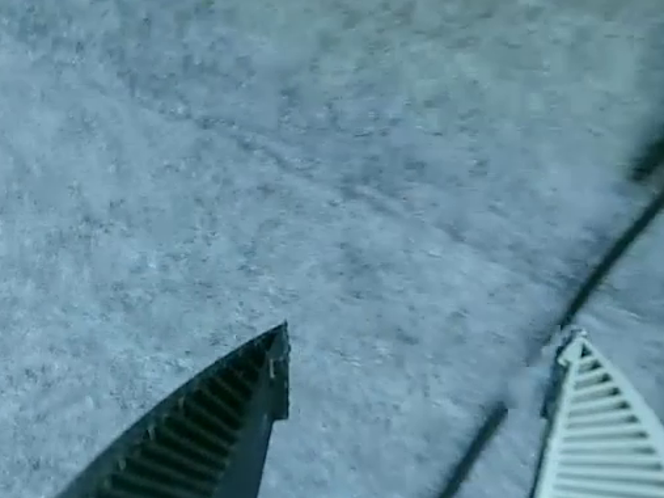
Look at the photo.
What's the distance between the spot at pixel 371,222 and the spot at pixel 151,271 in cm? 7.8 centimeters
From where this photo was taken, how far away is the spot at pixel 182,203 in cm? 20.5 centimeters
What's the distance between the spot at pixel 398,201 and the spot at pixel 182,203 in cm? 7.5 centimeters
